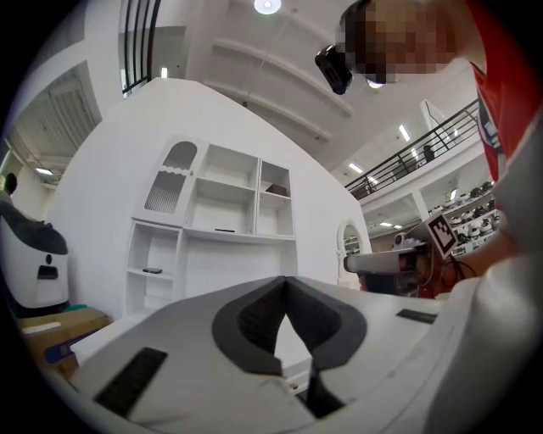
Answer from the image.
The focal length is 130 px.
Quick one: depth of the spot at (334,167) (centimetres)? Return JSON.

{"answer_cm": 588.0}

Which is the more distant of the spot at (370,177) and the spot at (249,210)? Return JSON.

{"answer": "spot at (370,177)"}

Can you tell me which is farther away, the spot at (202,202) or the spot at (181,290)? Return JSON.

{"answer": "spot at (202,202)"}

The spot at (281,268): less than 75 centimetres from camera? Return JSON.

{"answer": false}

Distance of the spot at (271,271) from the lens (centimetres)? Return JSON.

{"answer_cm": 92.7}

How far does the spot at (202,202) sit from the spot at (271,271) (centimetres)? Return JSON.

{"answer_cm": 73.7}

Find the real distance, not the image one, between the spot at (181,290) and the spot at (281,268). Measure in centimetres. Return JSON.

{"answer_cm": 68.5}

